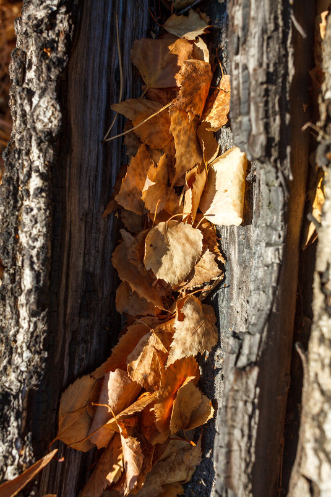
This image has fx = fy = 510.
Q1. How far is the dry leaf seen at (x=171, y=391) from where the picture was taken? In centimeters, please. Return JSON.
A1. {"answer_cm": 36.9}

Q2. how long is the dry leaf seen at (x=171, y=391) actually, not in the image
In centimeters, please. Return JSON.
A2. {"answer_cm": 6.5}

